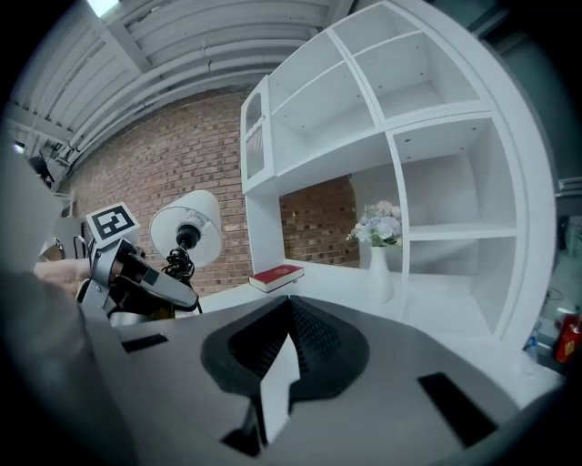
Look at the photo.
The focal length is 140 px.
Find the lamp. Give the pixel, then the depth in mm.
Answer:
187,232, 243 millimetres
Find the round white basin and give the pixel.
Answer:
This photo doesn't show any round white basin.
